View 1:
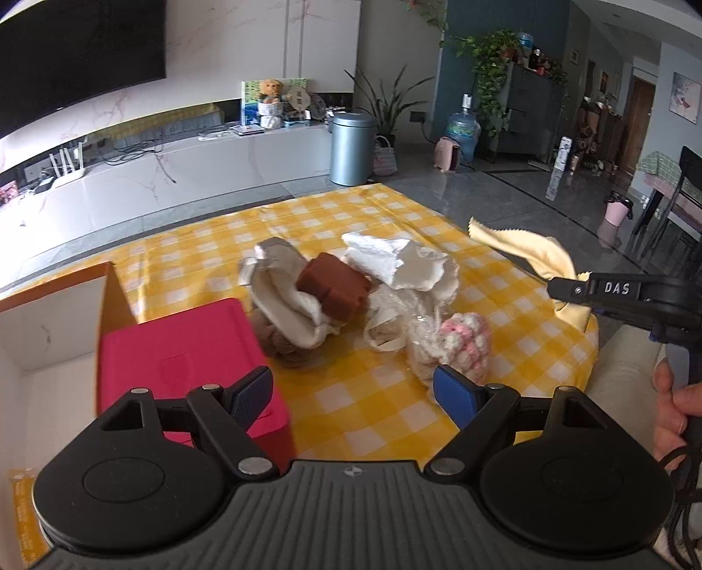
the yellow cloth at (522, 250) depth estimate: 0.25 m
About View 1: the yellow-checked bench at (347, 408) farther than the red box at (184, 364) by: 0.11 m
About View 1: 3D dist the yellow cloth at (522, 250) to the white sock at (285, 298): 0.21 m
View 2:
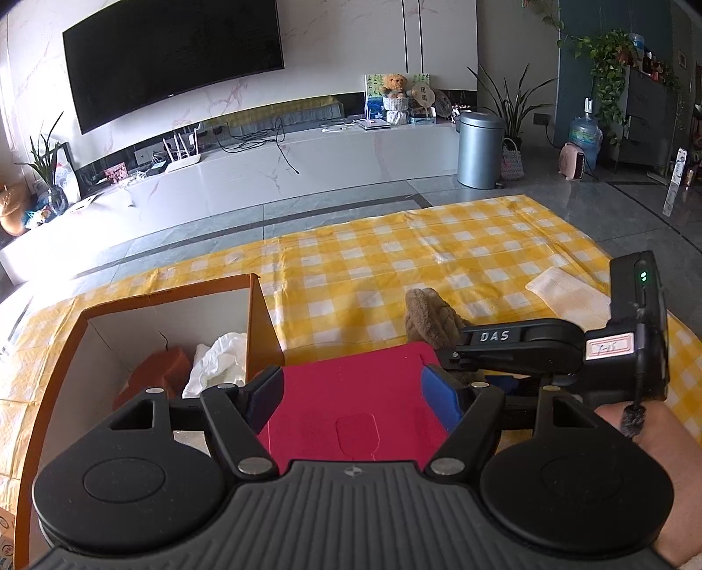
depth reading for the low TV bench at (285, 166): 1.53 m
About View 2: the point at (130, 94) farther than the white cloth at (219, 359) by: 0.91 m
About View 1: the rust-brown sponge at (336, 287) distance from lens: 0.32 m
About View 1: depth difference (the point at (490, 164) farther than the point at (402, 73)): 0.53 m
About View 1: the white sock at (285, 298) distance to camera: 0.30 m
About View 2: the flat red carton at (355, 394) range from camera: 0.18 m
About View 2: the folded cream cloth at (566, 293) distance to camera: 0.37 m
